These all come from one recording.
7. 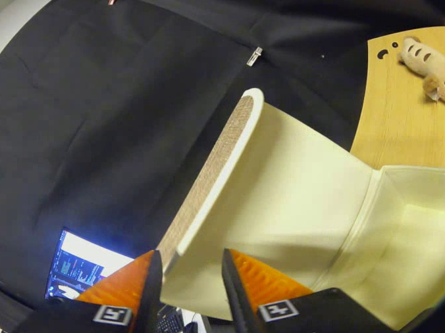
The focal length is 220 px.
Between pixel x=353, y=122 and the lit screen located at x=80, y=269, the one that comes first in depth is the lit screen located at x=80, y=269.
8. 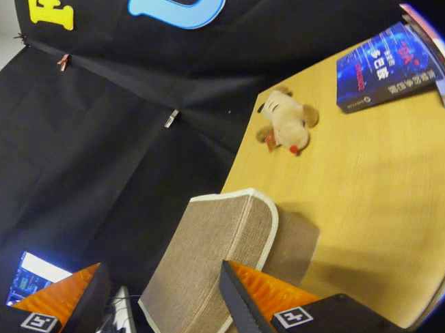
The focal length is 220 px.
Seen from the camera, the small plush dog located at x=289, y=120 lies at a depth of 51.7 centimetres.
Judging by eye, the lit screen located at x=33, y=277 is 57.4 centimetres from the camera.
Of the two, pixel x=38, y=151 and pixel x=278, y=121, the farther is pixel x=38, y=151.
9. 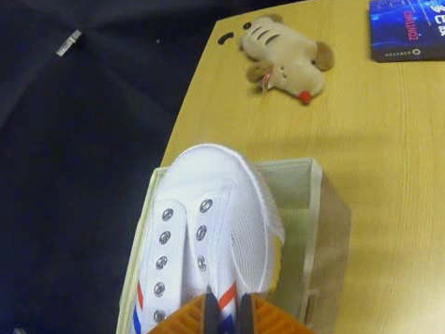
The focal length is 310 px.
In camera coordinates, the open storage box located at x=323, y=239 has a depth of 24.3 centimetres.
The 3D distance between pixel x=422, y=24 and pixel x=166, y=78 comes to 83.4 centimetres.
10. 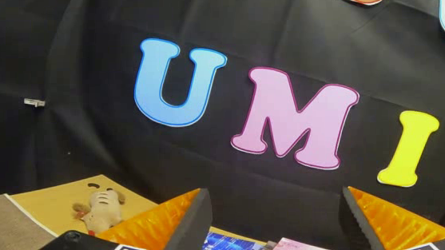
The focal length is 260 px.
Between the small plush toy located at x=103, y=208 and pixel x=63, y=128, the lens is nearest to the small plush toy located at x=103, y=208.
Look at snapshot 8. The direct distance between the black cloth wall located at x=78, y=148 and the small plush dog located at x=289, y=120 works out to 91.3 centimetres.
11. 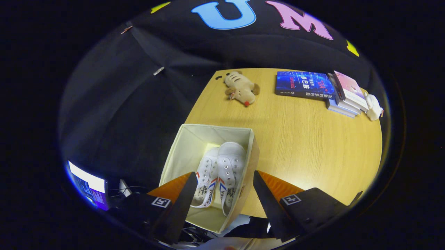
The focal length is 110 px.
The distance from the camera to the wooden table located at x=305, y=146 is 30.7 centimetres.
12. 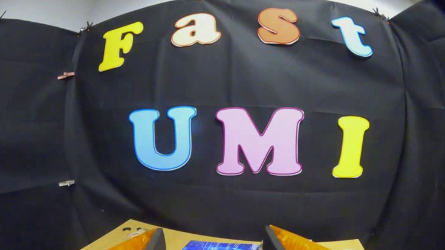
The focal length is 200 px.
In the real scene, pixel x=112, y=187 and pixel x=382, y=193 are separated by 142.6 centimetres, point to point.
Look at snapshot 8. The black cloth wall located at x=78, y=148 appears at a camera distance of 89.5 centimetres.
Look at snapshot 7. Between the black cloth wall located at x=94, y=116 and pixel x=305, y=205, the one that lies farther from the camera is the black cloth wall located at x=94, y=116.
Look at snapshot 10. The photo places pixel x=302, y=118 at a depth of 76.7 centimetres.
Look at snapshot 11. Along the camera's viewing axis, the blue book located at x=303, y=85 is 36.4 centimetres out.
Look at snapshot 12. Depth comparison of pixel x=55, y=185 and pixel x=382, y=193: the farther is pixel x=55, y=185.
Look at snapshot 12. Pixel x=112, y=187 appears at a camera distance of 95.1 centimetres.
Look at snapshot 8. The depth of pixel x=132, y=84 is 102.8 centimetres.
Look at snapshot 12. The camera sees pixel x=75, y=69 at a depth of 106.9 centimetres.
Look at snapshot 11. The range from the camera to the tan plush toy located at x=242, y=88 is 45.4 centimetres.
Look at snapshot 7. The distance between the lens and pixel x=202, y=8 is 64.5 centimetres.
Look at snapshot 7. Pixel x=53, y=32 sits 56.9 centimetres from the camera.
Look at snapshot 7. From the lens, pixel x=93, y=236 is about 66.9 centimetres away.
